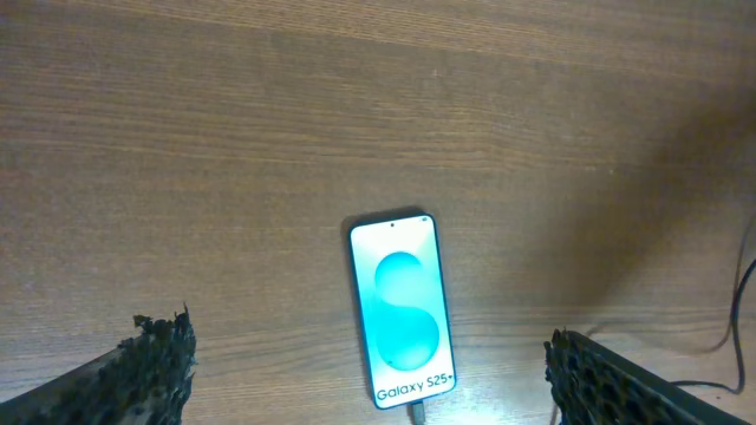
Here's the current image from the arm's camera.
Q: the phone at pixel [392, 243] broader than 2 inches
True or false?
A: true
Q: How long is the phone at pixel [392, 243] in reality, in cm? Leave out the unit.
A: 15.7
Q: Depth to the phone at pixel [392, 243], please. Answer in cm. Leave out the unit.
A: 31.9
